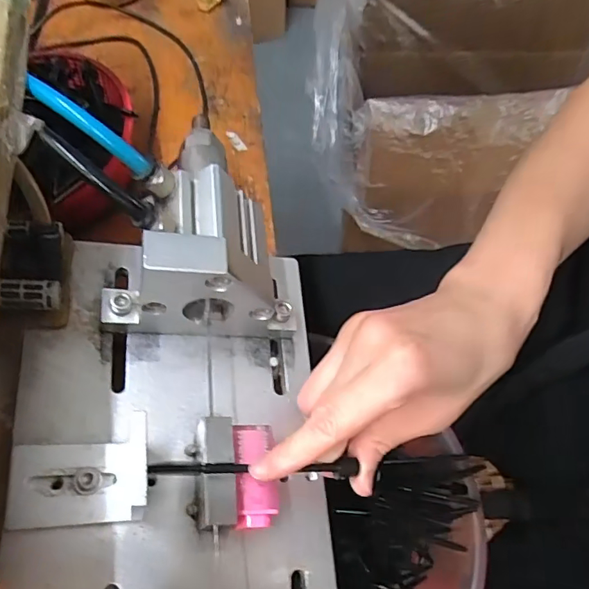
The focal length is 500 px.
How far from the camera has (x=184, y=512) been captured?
0.748ft

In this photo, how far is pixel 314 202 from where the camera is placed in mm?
1504

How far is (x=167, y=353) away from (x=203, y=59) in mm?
273

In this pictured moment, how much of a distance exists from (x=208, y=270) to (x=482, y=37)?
3.326 feet

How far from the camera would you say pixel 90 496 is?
0.21 metres

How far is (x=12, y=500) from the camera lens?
0.666 feet

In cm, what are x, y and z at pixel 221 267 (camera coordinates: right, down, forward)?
(-3.4, -1.1, 22.5)

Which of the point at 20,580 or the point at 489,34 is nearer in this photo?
the point at 20,580

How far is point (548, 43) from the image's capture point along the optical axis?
114.1cm

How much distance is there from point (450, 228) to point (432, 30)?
14.75 inches

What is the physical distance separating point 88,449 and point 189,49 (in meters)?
0.34

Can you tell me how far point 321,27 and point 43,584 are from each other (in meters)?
0.84

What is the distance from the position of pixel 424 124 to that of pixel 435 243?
0.685 ft

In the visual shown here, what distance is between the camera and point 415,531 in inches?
16.70

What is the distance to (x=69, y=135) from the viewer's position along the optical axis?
0.34 m

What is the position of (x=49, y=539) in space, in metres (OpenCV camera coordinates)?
(-0.111, 0.111, 0.202)

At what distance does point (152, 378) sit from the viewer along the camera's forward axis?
0.842 feet

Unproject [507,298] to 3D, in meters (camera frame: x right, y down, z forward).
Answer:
(0.101, 0.004, 0.250)

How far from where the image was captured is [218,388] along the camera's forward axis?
266 millimetres

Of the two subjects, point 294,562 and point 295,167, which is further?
point 295,167

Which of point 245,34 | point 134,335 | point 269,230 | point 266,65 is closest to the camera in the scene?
point 134,335

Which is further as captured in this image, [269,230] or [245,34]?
[245,34]

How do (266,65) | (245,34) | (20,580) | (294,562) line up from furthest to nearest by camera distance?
1. (266,65)
2. (245,34)
3. (294,562)
4. (20,580)
